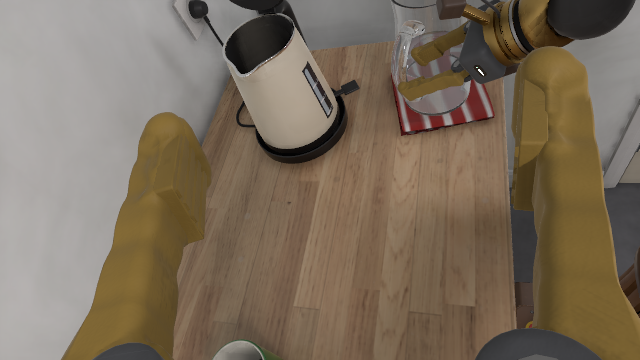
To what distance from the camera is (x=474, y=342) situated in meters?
0.509

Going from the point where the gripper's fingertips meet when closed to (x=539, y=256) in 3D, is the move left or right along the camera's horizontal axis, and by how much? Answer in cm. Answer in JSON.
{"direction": "right", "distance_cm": 3.1}

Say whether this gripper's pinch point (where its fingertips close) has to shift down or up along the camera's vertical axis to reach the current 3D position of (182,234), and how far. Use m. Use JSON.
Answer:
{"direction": "down", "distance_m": 0.035}

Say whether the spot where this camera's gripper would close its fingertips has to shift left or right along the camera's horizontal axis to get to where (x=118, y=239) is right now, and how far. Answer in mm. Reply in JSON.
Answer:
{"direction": "left", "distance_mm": 57}

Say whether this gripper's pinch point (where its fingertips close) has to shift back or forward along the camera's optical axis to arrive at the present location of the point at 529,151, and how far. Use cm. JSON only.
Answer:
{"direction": "back", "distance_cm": 4.4}

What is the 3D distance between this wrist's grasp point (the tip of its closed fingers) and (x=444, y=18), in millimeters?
348

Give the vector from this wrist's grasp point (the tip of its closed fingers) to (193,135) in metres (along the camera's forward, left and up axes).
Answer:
(0.003, 0.051, -0.005)

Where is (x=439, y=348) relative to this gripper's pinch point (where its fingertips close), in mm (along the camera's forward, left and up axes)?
(383, -143, -233)

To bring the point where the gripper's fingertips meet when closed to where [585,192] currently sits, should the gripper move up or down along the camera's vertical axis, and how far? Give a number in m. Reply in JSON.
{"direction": "down", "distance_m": 0.022}

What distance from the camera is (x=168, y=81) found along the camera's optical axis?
76.0 cm

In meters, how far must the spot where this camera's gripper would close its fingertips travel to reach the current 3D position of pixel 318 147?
0.591

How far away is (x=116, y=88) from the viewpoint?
0.649 metres

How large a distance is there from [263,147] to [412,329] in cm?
41.1

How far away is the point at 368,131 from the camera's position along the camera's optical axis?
73.9 centimetres

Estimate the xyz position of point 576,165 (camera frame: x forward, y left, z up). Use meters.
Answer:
(0.082, -0.051, 0.003)

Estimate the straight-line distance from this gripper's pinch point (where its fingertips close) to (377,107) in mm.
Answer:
648

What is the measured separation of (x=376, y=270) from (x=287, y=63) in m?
0.333

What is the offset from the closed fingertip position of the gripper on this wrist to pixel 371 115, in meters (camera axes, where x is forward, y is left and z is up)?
(0.623, -0.087, 0.100)

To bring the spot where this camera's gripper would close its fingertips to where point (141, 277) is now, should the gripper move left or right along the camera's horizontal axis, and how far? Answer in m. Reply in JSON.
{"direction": "left", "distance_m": 0.047}

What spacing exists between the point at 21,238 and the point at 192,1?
0.526 m
